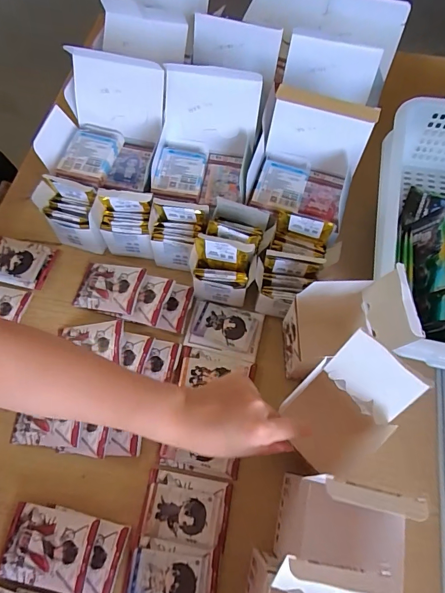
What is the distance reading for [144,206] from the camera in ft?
1.790

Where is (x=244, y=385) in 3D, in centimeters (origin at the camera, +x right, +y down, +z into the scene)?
(2.1, 8.4, 37.1)

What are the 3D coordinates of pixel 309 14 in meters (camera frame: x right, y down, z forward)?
(0.161, -0.525, 0.704)

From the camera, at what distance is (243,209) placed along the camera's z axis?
1.748 feet

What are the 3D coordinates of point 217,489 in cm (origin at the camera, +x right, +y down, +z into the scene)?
(-0.6, 23.3, 47.9)

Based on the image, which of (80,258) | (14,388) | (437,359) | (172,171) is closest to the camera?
(14,388)

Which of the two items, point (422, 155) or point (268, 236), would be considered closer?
point (268, 236)

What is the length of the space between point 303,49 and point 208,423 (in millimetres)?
556

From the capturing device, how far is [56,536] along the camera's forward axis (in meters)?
0.448

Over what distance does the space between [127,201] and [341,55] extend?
15.24 inches

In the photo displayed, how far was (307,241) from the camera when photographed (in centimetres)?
53.9

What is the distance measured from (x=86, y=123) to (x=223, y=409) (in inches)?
19.23

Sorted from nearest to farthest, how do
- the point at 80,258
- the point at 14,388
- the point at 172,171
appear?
the point at 14,388 < the point at 172,171 < the point at 80,258

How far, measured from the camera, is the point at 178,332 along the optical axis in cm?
56.1

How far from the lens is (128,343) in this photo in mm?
530

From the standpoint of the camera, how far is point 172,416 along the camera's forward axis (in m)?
0.368

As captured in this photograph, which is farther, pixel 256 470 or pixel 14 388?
pixel 256 470

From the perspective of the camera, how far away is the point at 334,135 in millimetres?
525

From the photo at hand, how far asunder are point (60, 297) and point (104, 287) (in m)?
0.074

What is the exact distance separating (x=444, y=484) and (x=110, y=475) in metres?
0.417

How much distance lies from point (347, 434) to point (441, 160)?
0.432m

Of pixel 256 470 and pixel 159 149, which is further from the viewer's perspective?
pixel 159 149

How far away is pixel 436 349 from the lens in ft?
1.406
